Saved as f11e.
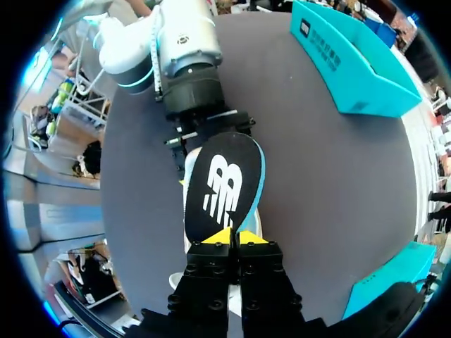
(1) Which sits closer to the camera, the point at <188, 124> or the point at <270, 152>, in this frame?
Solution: point at <188, 124>
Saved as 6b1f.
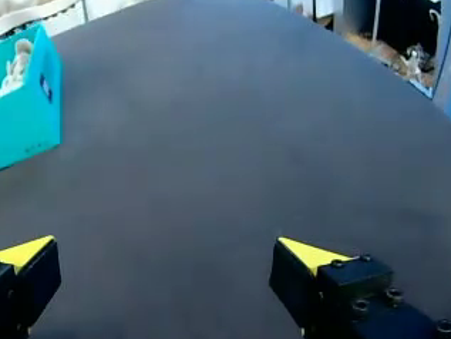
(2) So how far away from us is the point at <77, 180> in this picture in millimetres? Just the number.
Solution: 432
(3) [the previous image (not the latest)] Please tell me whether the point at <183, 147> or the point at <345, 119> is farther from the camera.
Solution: point at <345, 119>
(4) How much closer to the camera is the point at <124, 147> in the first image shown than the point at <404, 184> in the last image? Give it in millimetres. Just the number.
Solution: 69
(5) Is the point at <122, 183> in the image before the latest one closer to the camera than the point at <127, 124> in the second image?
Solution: yes
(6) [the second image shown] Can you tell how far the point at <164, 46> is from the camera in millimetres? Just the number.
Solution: 680
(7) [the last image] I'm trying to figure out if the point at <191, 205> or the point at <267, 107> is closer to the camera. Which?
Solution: point at <191, 205>
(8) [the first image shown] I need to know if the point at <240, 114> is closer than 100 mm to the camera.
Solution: no
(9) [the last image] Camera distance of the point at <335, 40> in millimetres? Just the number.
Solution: 613
